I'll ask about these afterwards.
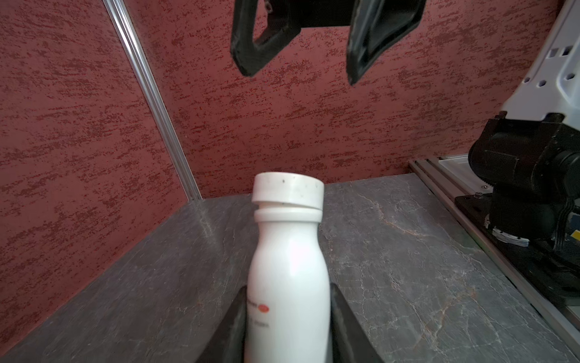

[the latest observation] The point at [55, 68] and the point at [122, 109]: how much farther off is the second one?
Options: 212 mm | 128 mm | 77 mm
128 mm
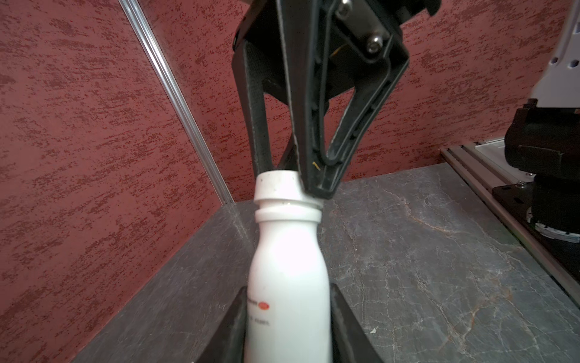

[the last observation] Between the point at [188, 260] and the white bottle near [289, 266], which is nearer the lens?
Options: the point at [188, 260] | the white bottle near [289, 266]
the white bottle near [289, 266]
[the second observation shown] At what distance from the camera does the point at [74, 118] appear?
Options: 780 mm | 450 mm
450 mm
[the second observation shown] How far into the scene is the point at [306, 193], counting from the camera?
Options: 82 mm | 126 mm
82 mm
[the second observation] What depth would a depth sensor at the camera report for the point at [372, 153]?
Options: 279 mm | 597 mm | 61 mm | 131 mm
597 mm
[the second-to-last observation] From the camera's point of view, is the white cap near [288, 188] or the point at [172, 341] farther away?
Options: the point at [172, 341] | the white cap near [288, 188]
the point at [172, 341]
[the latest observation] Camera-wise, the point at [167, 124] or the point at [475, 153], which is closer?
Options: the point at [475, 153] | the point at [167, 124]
the point at [475, 153]
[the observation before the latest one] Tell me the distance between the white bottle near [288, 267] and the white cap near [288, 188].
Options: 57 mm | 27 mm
27 mm
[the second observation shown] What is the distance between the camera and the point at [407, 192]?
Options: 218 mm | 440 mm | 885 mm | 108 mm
440 mm
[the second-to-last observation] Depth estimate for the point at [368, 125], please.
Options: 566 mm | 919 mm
566 mm
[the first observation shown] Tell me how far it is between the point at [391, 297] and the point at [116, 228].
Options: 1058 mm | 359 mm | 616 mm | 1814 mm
616 mm
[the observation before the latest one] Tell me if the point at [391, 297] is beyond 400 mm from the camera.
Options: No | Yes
No
